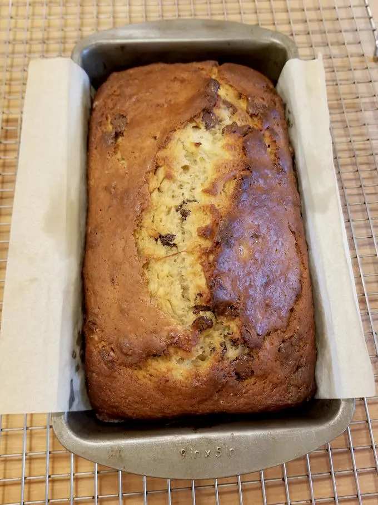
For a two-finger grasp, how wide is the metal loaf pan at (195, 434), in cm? Somewhere near 15.9 cm.
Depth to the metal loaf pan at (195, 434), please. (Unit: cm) 29.2 cm from the camera.
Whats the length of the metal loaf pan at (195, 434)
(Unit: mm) It comes to about 245 mm.
